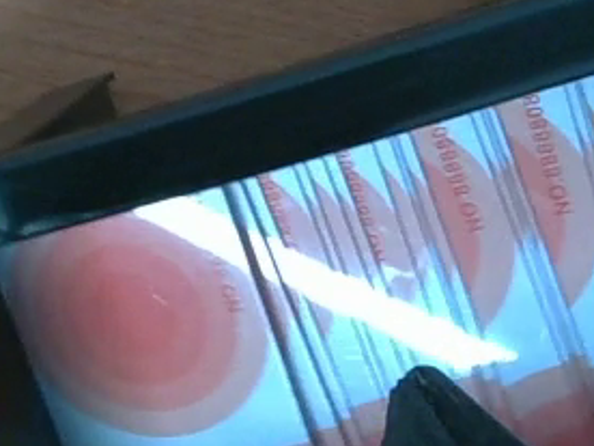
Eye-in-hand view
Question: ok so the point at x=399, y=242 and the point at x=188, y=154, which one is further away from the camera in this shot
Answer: It's the point at x=399, y=242.

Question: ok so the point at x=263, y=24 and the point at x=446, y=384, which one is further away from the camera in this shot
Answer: It's the point at x=263, y=24.

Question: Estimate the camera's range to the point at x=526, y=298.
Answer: Around 16.2 centimetres.

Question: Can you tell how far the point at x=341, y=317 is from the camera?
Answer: 16.2 centimetres or so.

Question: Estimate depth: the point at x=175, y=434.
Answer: Roughly 17.1 centimetres from the viewpoint.

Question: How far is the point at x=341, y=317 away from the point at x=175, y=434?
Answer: Somewhere around 4.1 centimetres.

